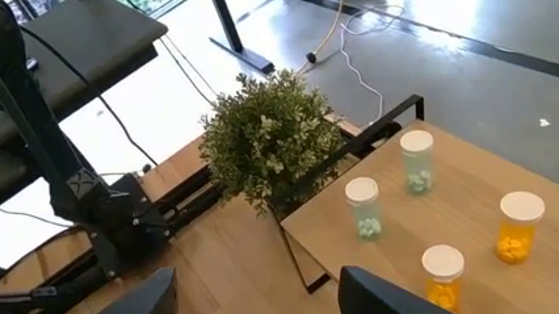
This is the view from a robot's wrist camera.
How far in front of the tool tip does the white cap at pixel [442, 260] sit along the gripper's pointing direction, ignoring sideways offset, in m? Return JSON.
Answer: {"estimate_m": 0.168}
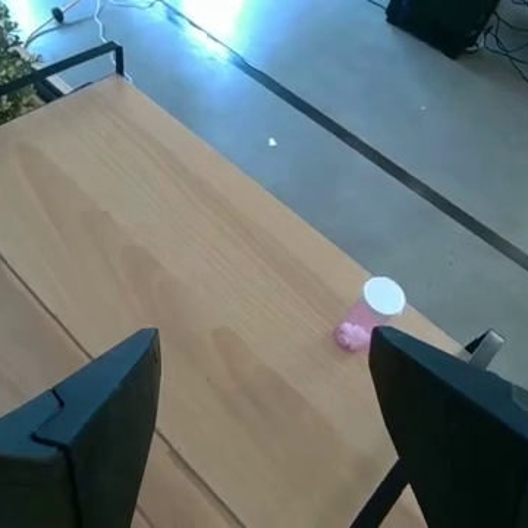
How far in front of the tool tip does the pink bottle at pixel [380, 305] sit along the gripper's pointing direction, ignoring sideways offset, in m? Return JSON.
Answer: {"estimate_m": 0.160}
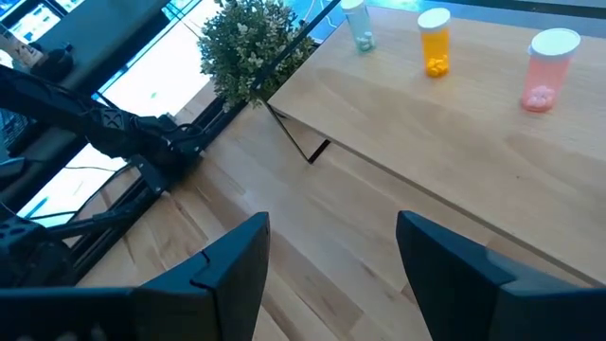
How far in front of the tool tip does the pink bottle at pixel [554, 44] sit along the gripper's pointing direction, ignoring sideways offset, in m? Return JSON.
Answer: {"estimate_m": 0.128}
